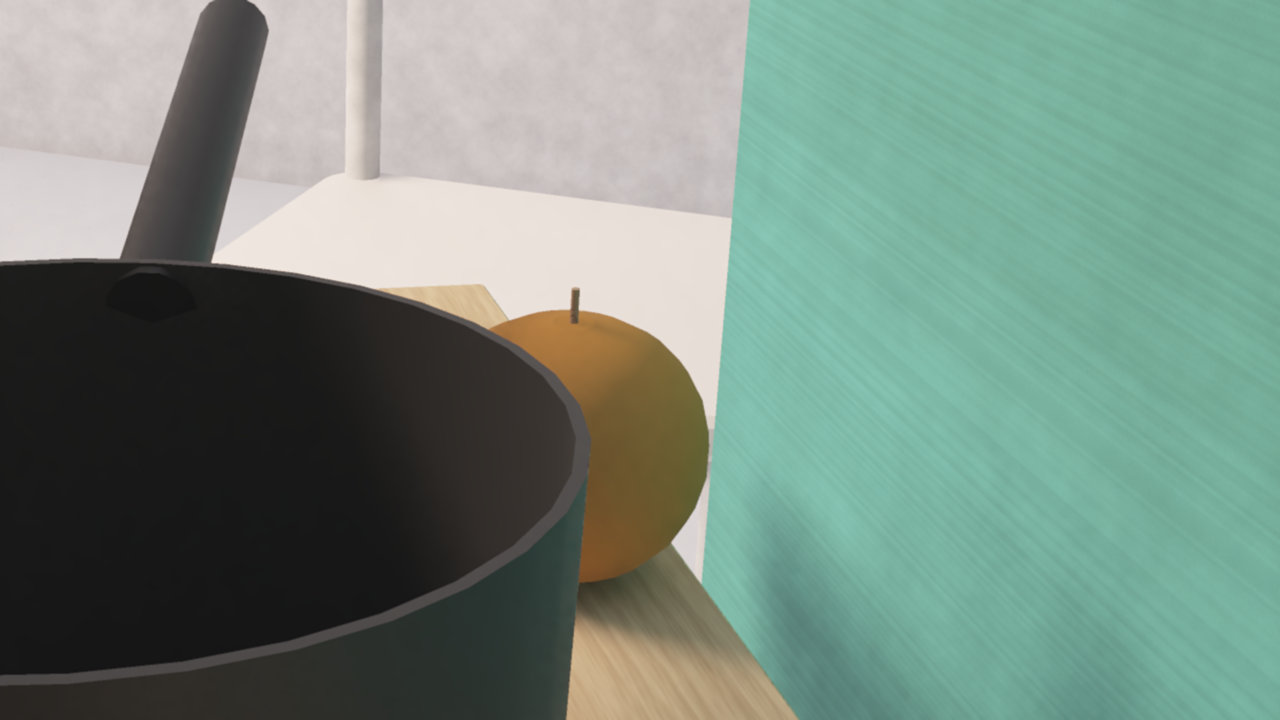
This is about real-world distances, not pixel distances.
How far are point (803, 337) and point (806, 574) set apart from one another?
0.095 metres

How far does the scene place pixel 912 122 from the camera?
2.317ft

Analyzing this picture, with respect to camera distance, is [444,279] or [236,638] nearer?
[236,638]

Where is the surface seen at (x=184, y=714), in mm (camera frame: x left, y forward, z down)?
(70, 314, 54)

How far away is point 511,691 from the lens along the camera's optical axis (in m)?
0.365

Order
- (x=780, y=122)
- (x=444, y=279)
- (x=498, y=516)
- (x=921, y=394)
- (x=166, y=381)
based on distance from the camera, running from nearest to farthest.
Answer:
1. (x=498, y=516)
2. (x=166, y=381)
3. (x=921, y=394)
4. (x=780, y=122)
5. (x=444, y=279)

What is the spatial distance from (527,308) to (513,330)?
32.24 inches

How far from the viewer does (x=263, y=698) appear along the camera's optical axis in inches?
12.60

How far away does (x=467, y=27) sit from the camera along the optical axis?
3071 mm

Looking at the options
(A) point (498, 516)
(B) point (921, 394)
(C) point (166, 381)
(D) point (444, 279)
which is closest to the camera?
(A) point (498, 516)

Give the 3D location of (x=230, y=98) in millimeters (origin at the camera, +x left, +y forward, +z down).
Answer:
(114, 574, -73)

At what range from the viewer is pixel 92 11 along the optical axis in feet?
10.514

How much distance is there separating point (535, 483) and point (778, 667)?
43.2cm

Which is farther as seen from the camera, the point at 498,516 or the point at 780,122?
the point at 780,122

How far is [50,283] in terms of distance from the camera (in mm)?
483

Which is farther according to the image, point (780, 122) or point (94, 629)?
point (780, 122)

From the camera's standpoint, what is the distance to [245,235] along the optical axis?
150.6 cm

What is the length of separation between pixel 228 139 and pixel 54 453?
106 millimetres

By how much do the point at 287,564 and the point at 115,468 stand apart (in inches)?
1.89

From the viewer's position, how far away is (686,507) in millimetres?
581

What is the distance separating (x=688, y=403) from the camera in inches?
22.77

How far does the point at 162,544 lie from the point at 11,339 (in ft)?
0.211

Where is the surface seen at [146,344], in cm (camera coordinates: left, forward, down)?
(11.8, 49.3, -0.4)
